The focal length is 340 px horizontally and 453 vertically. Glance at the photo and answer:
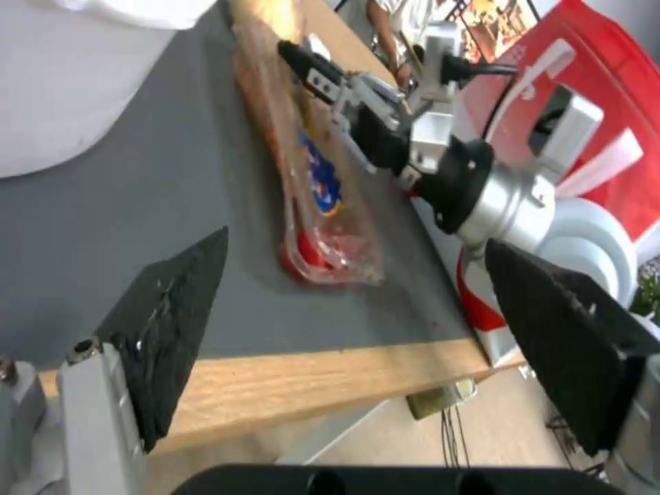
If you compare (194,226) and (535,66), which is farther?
(535,66)

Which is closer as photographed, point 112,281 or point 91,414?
point 91,414

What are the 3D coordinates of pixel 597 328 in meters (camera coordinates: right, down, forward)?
(0.060, 0.013, 0.075)

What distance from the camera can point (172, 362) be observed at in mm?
88

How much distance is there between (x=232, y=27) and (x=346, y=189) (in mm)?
184

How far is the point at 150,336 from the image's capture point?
3.07 inches

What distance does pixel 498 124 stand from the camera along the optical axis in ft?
1.34

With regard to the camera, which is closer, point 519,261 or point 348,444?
point 519,261

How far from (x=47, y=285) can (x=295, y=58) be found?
0.21 meters

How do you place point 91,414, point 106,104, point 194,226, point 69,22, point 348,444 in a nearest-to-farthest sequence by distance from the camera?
1. point 91,414
2. point 69,22
3. point 106,104
4. point 194,226
5. point 348,444

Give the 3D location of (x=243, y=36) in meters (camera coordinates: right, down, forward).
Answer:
(-0.080, -0.150, 0.313)

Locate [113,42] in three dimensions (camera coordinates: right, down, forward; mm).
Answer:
(-74, -53, 113)

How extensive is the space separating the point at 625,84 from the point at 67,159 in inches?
17.66

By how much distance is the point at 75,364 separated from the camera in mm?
69

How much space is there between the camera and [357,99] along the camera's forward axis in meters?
0.26

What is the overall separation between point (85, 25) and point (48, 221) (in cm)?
7.8

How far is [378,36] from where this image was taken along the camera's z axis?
6.169 feet

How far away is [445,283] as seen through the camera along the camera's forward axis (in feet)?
1.50

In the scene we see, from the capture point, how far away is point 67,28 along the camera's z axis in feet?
0.32

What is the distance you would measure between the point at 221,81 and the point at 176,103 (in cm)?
6.5

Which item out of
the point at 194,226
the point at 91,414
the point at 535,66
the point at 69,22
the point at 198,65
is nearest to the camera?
the point at 91,414

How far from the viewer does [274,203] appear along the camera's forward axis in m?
0.27

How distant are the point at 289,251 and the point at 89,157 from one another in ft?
0.38
